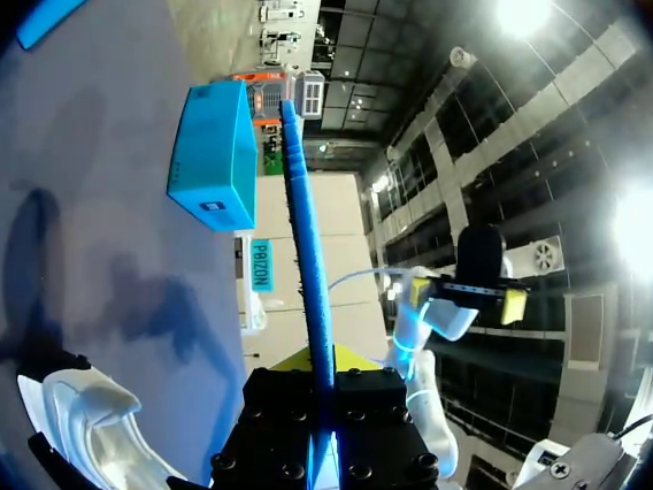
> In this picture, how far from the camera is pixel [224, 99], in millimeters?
446 mm
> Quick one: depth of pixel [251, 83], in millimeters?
2448 mm
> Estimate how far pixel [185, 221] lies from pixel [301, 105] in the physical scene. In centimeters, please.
298.5 cm
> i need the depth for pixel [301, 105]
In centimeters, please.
286.9 cm
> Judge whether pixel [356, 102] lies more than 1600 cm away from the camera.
Nope
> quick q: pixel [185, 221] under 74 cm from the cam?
Yep
